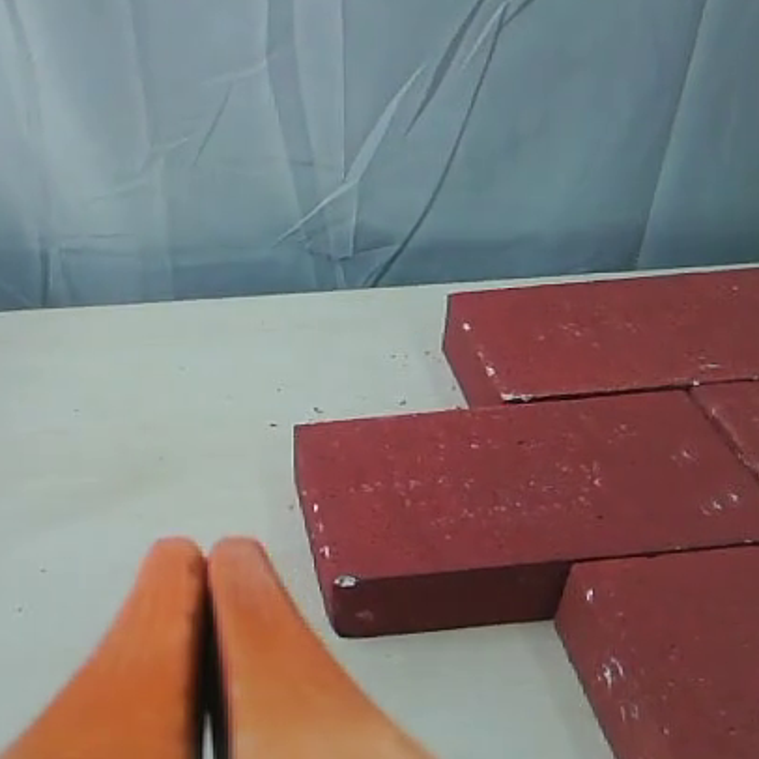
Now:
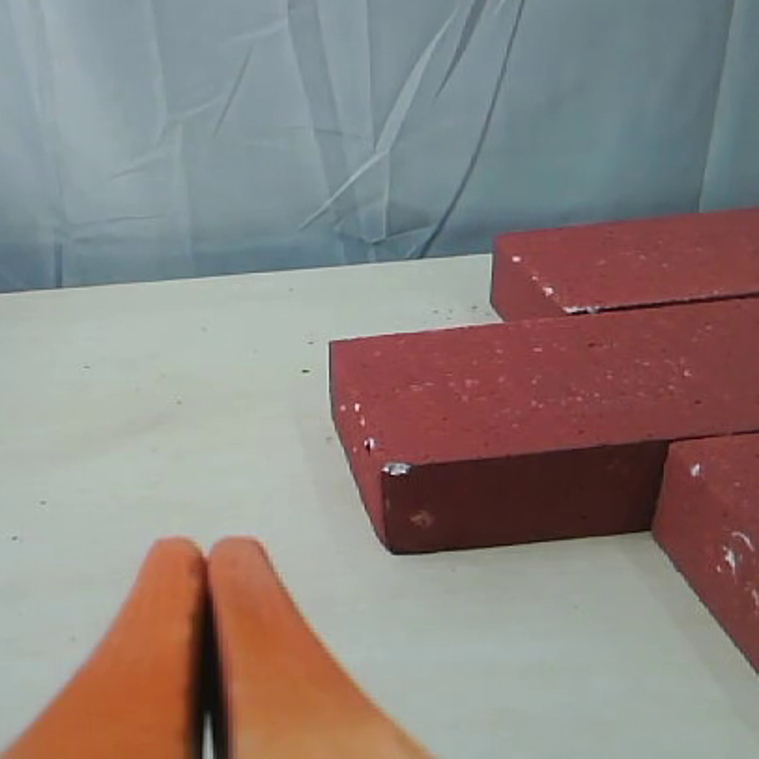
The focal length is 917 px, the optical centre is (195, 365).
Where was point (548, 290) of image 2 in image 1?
[490, 370]
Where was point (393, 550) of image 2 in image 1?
[341, 634]
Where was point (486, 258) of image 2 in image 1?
[444, 287]
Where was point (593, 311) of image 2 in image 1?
[526, 399]
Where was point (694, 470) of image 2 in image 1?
[588, 595]
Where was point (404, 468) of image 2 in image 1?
[352, 581]
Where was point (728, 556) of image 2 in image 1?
[606, 673]
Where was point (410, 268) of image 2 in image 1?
[373, 299]
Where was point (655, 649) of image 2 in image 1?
[543, 741]
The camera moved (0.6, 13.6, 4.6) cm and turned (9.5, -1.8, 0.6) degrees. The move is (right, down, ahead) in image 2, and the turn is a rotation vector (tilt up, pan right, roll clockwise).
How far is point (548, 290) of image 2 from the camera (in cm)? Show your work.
Match in image 1: (490, 370)
Lens distortion: small
Without the rotation = (490, 370) rotated by (-9.5, 1.8, -0.6) degrees = (528, 521)
Disparity in y = 521 - 290 = 231 px
Pixels from centre = 521 - 365 = 156 px
Depth = (focal length * move down - pixels from centre * move ahead) / disparity = (917 * 13.6 - 156 * 4.6) / 231 = (12471.2 - 717.6) / 231 = 11753.6 / 231 = 50.9 cm
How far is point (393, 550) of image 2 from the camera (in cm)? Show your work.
Match in image 1: (341, 634)
Lens distortion: small
Without the rotation = (341, 634) rotated by (-9.5, 1.8, -0.6) degrees = (385, 810)
Disparity in y = 810 - 550 = 260 px
Pixels from centre = 810 - 365 = 445 px
Depth = (focal length * move down - pixels from centre * move ahead) / disparity = (917 * 13.6 - 445 * 4.6) / 260 = (12471.2 - 2047) / 260 = 10424.2 / 260 = 40.1 cm
